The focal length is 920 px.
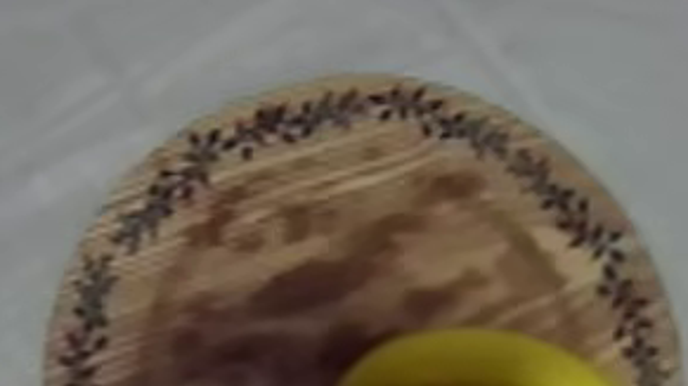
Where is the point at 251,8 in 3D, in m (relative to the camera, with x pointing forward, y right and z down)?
(0.492, -0.052, -0.100)

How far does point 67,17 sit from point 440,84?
0.689ft

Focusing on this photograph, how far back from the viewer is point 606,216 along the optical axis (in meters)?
0.440

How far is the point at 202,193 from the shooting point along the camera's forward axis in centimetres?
44.8

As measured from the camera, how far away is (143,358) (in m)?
0.421

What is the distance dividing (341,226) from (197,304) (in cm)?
7.9

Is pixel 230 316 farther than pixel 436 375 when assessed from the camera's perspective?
Yes

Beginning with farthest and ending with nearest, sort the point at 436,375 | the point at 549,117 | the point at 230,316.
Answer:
1. the point at 549,117
2. the point at 230,316
3. the point at 436,375

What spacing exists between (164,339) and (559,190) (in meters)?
0.205

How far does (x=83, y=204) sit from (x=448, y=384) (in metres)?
0.202

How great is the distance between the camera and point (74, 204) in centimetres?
45.1

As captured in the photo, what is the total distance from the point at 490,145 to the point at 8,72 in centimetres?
26.3

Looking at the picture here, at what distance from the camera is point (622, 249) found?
0.434 metres

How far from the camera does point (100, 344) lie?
421 mm

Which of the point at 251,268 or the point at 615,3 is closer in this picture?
the point at 251,268

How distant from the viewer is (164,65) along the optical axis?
0.479 meters

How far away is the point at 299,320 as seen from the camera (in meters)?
0.431

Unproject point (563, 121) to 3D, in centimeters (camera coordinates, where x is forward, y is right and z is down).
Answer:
(47.0, 11.4, -3.8)

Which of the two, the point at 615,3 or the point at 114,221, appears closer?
the point at 114,221

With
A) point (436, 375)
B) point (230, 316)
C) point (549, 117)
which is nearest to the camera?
point (436, 375)

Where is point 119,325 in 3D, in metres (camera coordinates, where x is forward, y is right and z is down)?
(0.425, -0.108, 0.060)

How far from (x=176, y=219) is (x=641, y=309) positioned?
0.230 m

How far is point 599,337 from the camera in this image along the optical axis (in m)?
0.421
